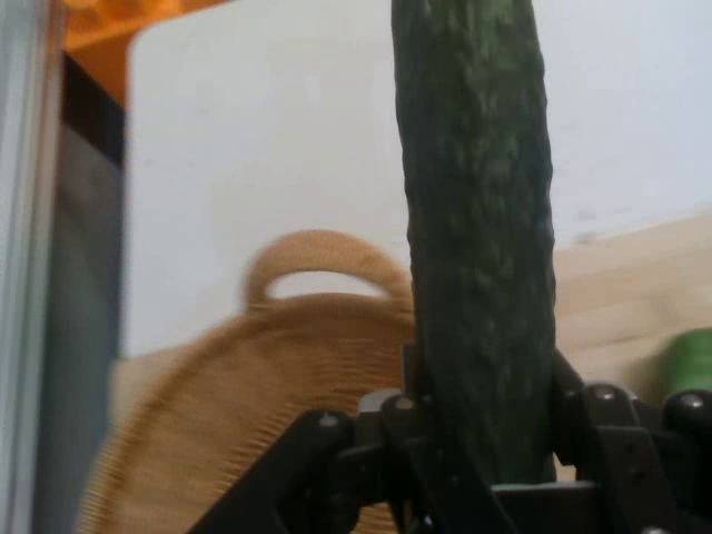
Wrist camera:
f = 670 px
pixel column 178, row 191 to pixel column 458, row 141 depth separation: 41 centimetres
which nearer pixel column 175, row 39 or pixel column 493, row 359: Pixel column 493, row 359
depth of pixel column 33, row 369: 53 centimetres
